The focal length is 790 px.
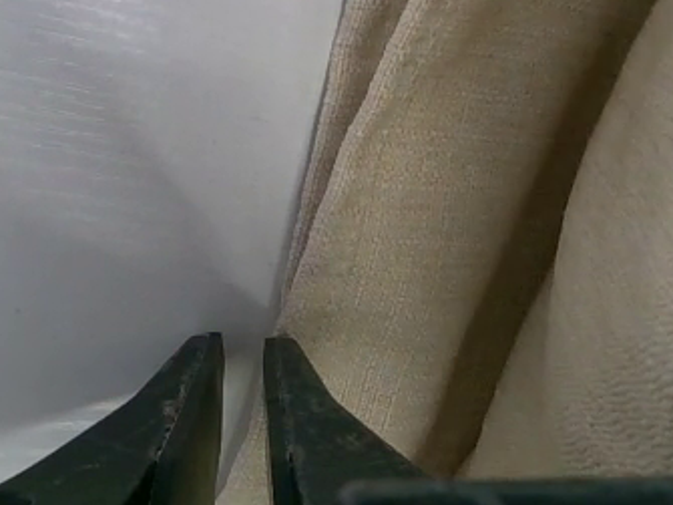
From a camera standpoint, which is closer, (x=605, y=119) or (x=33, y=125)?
(x=33, y=125)

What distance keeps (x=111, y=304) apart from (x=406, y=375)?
0.223ft

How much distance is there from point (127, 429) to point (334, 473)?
0.03 m

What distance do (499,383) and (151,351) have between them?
85 millimetres

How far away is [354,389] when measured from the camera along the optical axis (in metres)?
0.17

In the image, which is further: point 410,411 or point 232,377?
point 410,411

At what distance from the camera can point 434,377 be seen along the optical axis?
0.573 ft

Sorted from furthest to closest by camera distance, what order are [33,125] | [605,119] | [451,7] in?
[605,119]
[451,7]
[33,125]

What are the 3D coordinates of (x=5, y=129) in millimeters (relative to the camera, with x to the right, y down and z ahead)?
(-48, -18, 111)

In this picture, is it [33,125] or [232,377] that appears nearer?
[33,125]

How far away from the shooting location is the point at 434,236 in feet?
0.51

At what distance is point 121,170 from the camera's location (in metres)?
0.12

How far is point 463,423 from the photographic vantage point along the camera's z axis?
0.19 metres

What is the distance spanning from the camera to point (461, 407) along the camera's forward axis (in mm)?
184

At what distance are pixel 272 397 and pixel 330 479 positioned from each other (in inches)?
1.41

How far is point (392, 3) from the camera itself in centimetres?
13.1

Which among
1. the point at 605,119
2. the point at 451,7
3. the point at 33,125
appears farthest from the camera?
the point at 605,119

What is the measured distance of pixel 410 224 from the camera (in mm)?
152

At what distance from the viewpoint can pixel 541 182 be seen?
0.542 ft

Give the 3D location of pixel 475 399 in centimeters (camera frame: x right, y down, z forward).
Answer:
(3.2, 3.4, 18.5)

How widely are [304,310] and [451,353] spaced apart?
3.9 cm

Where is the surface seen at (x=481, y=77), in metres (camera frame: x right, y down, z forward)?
(0.026, -0.032, 0.146)
